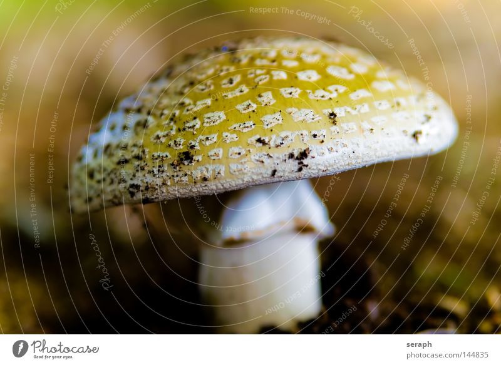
Query: What width must the gripper clear to close on the white mushroom stem in centimeters?
Result: 2.8
Query: Taking depth into account, what's the distance between the white mushroom stem near (265, 259) and the yellow mushroom cap near (258, 121) in centimeters?
Result: 3.9
Query: Actual length of the yellow mushroom cap, please. (Unit: centimeters)
Result: 7.1
Query: Depth-wise, which is further back, the white mushroom stem or the yellow mushroom cap?
Result: white mushroom stem
